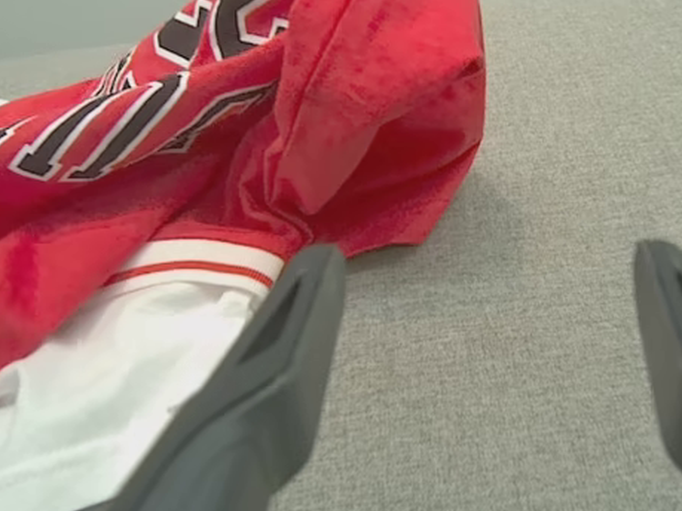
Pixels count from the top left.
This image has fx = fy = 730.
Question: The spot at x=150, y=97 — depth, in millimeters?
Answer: 245 millimeters, roughly.

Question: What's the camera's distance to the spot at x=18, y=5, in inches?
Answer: Its depth is about 35.4 inches.

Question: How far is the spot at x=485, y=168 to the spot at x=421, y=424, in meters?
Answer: Approximately 0.127 meters.

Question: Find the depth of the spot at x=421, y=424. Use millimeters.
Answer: Close to 224 millimeters.

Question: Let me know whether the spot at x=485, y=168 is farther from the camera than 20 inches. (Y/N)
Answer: N

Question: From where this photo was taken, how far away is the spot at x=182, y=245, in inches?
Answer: It's roughly 10.6 inches from the lens.

